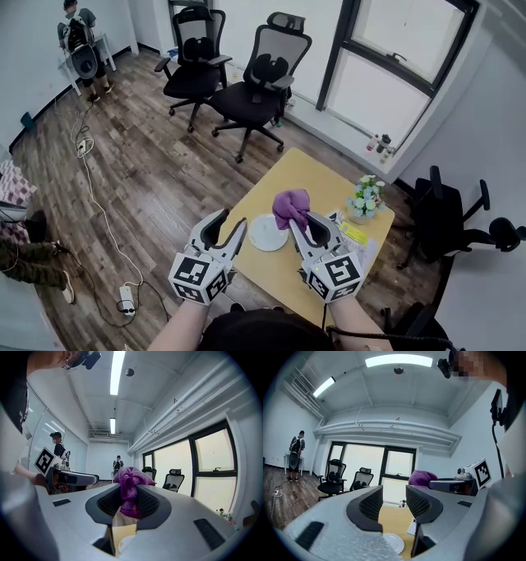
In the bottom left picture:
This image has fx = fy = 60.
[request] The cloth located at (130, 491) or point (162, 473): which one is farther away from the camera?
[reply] point (162, 473)
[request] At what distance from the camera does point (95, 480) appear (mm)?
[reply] 144mm
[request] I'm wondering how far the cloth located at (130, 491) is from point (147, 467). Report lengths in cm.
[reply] 199.3cm
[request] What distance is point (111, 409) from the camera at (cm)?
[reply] 221.9cm
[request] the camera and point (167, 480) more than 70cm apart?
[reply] yes
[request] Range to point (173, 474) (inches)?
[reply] 53.3in
